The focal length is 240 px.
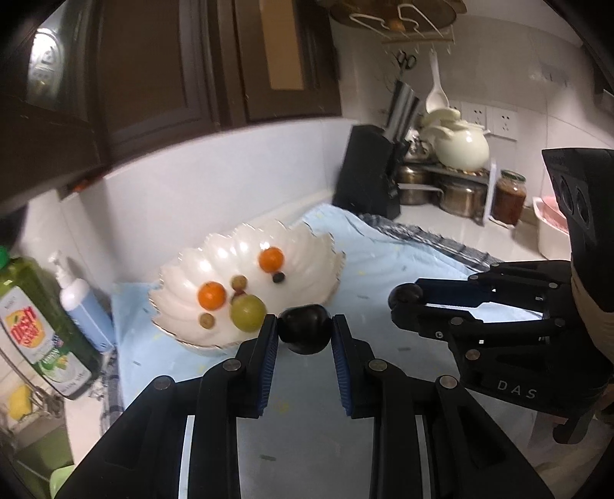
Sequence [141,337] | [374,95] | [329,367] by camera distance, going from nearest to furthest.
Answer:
[329,367], [141,337], [374,95]

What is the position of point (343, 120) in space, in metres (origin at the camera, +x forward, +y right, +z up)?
(0.585, 0.113, 0.404)

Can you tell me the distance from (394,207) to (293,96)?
15.33 inches

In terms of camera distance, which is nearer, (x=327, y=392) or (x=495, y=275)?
(x=495, y=275)

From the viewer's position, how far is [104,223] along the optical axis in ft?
0.895

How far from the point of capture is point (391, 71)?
0.517 metres

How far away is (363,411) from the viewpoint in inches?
2.54

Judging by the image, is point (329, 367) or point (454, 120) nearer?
point (329, 367)

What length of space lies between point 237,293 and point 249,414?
0.963 feet

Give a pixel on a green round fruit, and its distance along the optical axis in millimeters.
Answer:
(248, 313), 280 millimeters

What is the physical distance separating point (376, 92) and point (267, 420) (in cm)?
86.4

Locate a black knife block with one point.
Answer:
[367, 173]

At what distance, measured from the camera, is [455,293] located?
13.7cm

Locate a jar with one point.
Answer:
[509, 198]

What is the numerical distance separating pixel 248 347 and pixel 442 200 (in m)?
0.660

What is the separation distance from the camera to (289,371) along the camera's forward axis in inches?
9.77

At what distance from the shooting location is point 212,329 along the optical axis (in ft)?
0.991

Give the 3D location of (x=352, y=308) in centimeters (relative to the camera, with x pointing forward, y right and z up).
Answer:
(32.2, 6.7, -6.5)

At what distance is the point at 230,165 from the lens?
16.09 inches

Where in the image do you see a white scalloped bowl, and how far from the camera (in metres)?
(180, 276), 0.357 metres

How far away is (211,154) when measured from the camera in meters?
0.373

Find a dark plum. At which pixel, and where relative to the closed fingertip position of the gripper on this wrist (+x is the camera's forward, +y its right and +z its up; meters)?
(305, 334), offset (-0.019, 0.001, -0.001)
